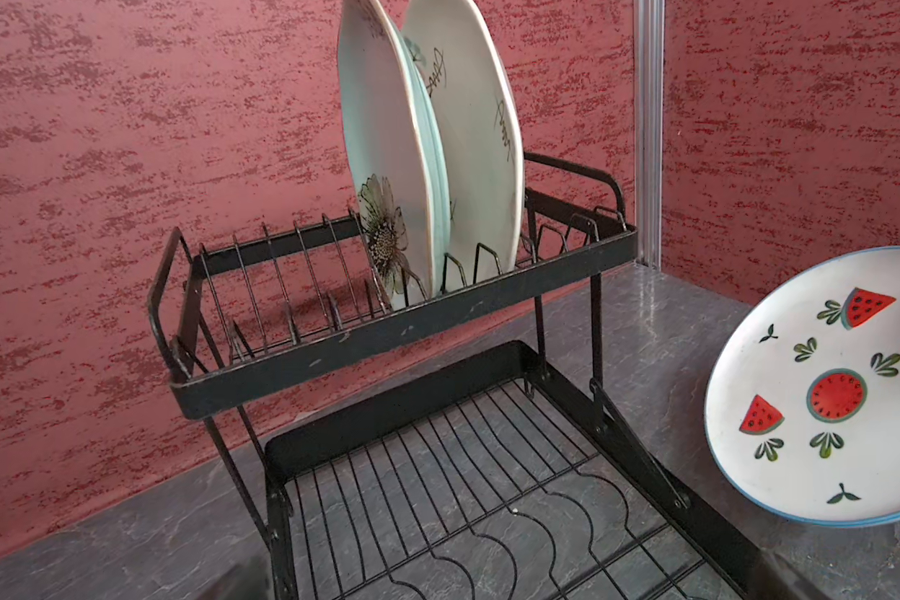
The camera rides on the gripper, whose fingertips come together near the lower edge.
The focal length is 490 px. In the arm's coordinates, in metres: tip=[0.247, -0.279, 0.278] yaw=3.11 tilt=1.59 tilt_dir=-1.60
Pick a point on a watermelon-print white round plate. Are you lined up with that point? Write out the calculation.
Watermelon-print white round plate: at (852, 436)
Where the gripper would land, going straight down: below the image
Offset right in the image ≈ 0.214 m
Offset up in the image ≈ 0.189 m
Image right, in the arm's axes = (cos(yaw), sin(yaw)) = (cos(3.11), sin(3.11)) = (-1.000, 0.032)
Image up, in the arm's axes = (-sin(yaw), cos(yaw)) = (-0.032, -1.000)
Move = offset right × image right + offset up × image up = 0.214 × (-1.000, 0.032) + 0.189 × (-0.032, -1.000) = (-0.220, -0.182) m
Target = tip + move = (0.247, -0.279) + (-0.220, -0.182) = (0.027, -0.461) m
Distance to move = √((-0.220)² + (-0.182)²) = 0.286 m
Lined up (within 0.02 m)? 0.286 ≥ 0.02, so no
